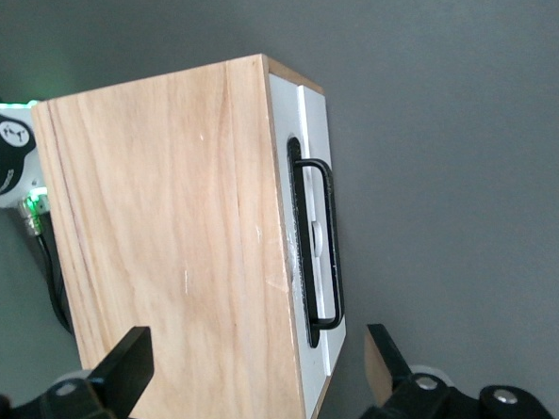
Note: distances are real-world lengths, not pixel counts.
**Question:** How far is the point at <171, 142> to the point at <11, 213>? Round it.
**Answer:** 51 centimeters

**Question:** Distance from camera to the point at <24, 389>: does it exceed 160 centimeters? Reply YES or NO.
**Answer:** NO

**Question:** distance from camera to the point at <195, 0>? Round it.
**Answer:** 51 centimeters

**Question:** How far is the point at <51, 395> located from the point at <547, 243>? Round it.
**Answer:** 49 centimeters

